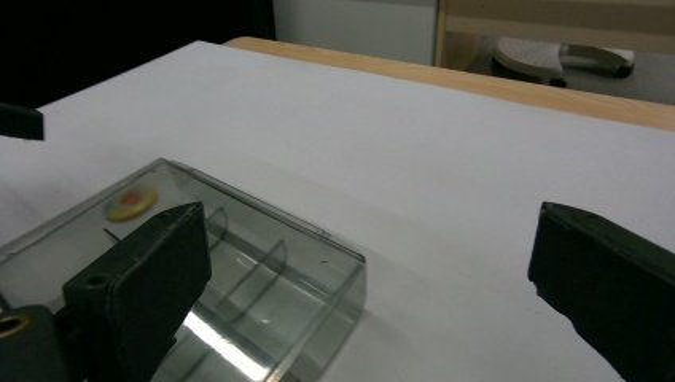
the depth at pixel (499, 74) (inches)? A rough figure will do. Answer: 65 inches or so.
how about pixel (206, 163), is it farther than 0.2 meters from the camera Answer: Yes.
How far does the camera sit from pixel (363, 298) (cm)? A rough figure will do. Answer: Approximately 20 centimeters.
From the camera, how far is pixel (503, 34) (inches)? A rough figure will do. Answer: Roughly 50 inches from the viewpoint.
